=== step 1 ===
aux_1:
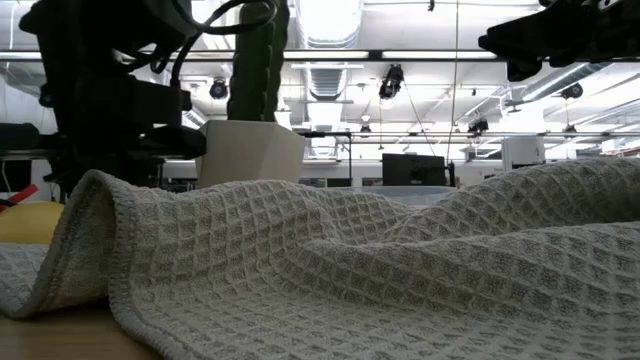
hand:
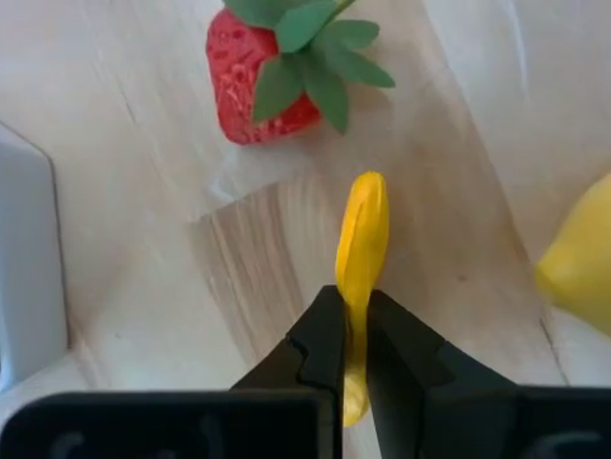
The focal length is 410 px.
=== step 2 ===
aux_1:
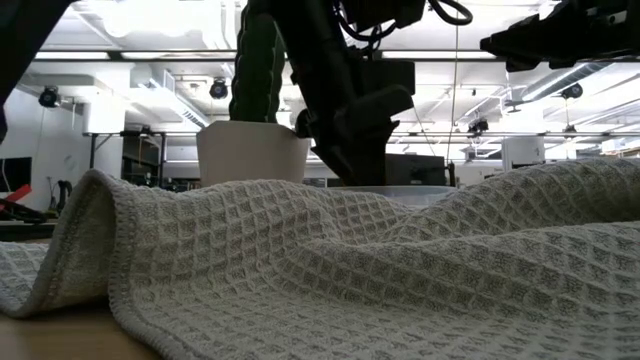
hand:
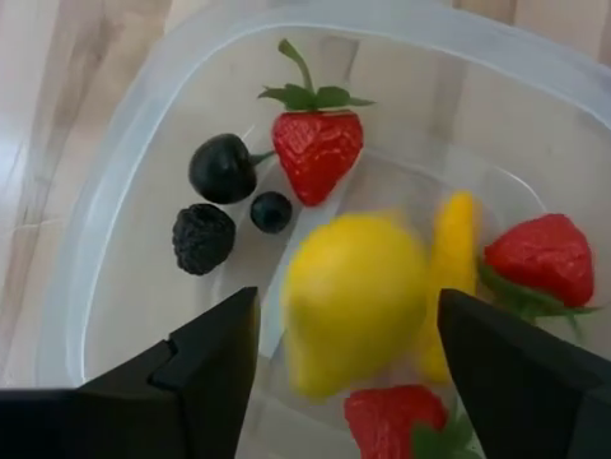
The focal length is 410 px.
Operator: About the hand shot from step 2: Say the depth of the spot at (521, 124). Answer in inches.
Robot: 6.2 inches
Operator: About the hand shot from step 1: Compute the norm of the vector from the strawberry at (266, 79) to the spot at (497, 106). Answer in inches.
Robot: 2.4 inches
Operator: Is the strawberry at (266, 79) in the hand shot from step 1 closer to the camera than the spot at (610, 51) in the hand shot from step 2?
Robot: yes
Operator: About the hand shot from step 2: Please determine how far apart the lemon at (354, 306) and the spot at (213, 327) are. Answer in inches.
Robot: 1.9 inches
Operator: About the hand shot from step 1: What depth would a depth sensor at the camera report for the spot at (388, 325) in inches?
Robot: 3.2 inches
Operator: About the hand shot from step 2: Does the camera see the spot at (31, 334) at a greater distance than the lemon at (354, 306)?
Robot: yes
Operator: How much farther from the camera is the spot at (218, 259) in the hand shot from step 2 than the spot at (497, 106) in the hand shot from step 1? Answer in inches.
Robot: 2.4 inches
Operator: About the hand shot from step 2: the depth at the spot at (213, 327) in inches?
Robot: 3.1 inches
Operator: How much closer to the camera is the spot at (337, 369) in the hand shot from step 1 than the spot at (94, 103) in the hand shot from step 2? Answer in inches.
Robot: 5.7 inches
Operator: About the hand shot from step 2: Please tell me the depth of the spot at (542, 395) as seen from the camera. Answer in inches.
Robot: 2.5 inches
